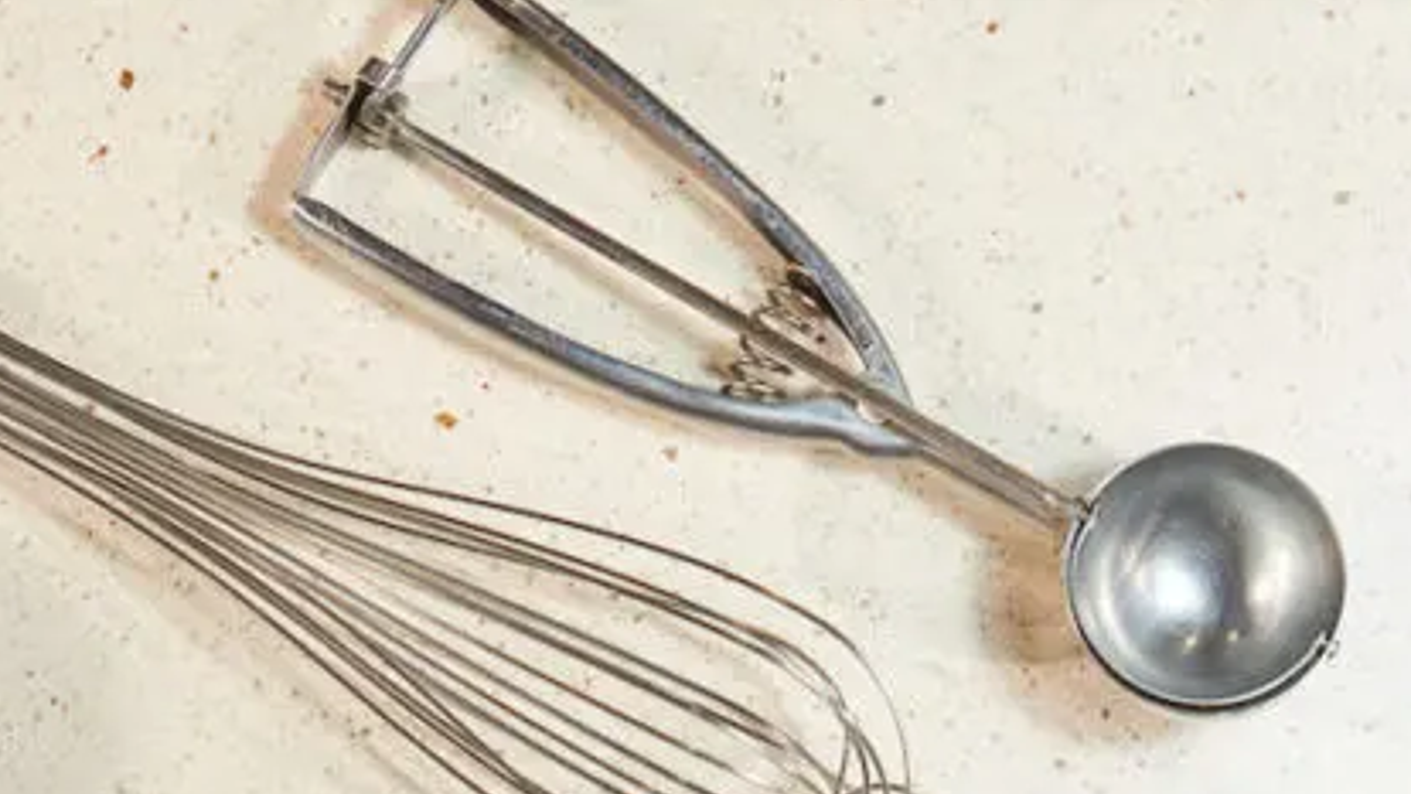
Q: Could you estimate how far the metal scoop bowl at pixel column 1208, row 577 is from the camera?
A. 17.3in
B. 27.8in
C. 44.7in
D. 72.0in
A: B. 27.8in
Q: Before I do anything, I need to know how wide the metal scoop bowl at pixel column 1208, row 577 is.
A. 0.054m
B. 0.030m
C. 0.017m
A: A. 0.054m
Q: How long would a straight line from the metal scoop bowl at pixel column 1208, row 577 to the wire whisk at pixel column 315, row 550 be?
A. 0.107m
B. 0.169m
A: B. 0.169m
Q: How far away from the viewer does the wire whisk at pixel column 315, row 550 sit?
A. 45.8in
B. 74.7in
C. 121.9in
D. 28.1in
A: D. 28.1in
